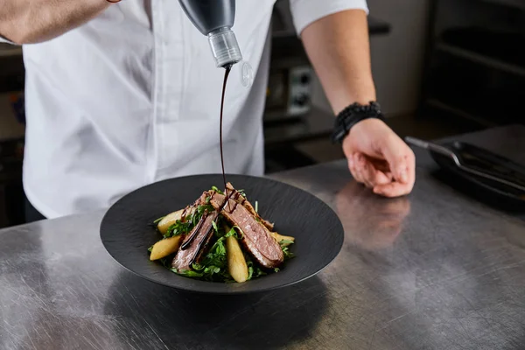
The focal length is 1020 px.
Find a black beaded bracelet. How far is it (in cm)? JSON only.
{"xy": [353, 119], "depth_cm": 146.2}
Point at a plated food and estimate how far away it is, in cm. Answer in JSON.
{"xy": [220, 239], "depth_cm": 114.4}
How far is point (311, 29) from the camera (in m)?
1.544
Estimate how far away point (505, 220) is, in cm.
135.6
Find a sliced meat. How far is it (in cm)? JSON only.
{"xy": [250, 231], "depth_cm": 115.2}
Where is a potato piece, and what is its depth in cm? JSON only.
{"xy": [235, 260], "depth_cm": 112.3}
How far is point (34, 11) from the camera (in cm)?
121.8
